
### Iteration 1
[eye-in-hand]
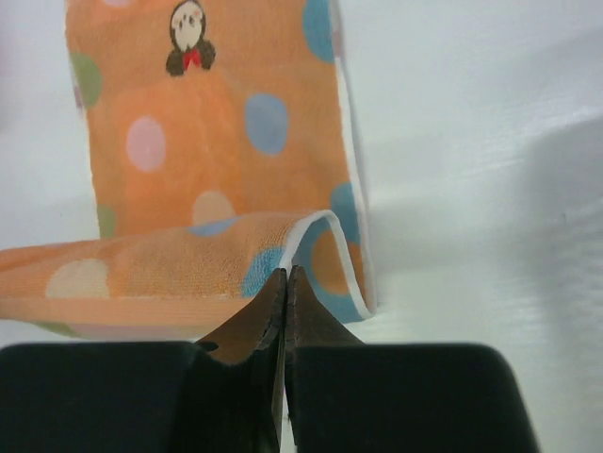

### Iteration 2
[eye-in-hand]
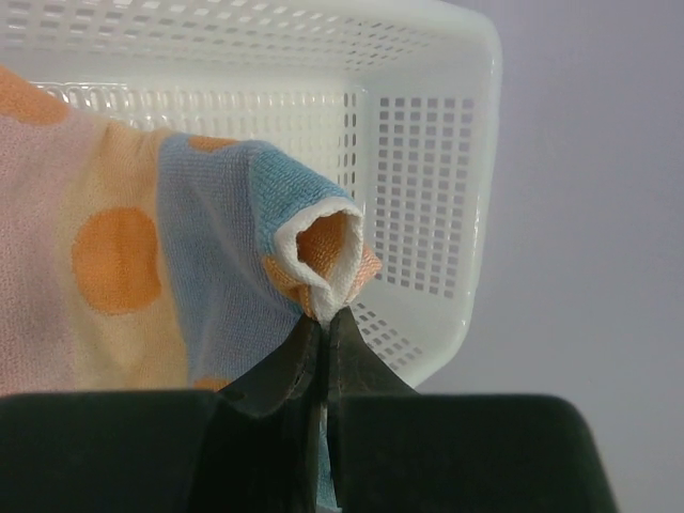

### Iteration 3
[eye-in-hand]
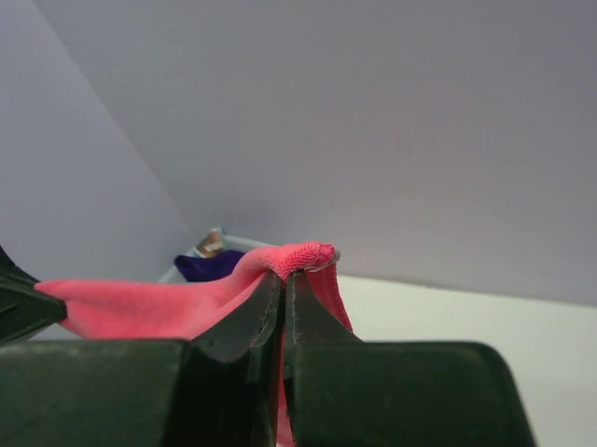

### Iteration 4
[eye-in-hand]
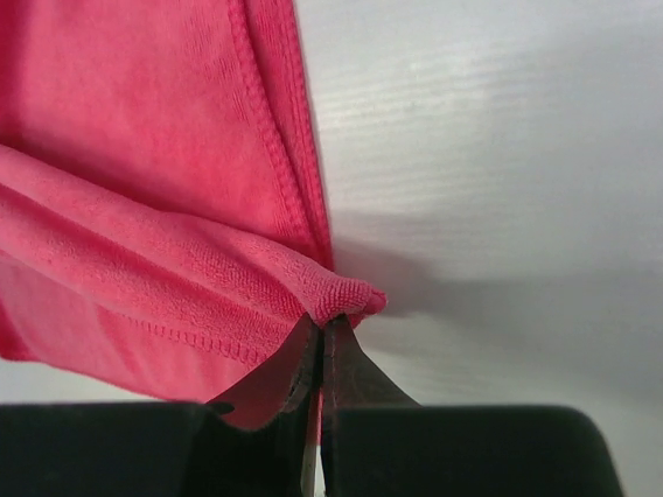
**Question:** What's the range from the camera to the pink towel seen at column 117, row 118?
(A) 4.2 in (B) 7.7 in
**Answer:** B

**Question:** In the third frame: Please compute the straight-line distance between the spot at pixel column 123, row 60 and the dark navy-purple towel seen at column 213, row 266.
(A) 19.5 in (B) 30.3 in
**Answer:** A

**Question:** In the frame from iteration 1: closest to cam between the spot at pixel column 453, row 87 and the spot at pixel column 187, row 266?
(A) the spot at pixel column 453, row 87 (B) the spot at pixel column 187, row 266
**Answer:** B

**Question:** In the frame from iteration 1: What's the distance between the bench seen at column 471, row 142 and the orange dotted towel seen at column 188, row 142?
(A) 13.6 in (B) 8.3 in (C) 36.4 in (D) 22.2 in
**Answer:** B

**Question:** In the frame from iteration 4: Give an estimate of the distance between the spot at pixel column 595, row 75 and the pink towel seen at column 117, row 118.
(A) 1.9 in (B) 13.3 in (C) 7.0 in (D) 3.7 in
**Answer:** C

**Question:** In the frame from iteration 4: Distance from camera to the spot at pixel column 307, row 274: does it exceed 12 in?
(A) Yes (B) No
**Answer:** B

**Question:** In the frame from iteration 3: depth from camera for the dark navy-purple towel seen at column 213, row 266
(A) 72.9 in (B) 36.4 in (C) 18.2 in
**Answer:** B

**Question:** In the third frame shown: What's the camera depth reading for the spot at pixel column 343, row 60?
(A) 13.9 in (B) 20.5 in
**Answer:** B

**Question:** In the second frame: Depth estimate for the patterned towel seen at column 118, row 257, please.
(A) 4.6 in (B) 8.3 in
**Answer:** B

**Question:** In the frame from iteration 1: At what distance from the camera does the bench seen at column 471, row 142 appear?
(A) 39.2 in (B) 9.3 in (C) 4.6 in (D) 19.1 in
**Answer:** B

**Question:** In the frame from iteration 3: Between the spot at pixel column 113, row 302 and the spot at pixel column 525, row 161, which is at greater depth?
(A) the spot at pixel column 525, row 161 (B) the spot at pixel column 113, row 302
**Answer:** A

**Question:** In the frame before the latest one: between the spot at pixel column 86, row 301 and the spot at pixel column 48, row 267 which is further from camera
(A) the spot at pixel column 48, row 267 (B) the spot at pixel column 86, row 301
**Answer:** A

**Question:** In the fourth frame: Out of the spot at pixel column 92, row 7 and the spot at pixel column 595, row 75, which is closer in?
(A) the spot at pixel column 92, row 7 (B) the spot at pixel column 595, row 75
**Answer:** B

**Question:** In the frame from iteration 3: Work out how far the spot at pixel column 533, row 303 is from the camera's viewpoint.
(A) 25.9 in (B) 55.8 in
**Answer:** A

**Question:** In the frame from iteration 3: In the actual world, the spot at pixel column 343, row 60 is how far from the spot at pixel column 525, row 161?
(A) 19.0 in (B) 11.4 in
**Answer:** B

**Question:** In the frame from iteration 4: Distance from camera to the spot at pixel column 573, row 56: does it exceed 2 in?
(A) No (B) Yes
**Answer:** B

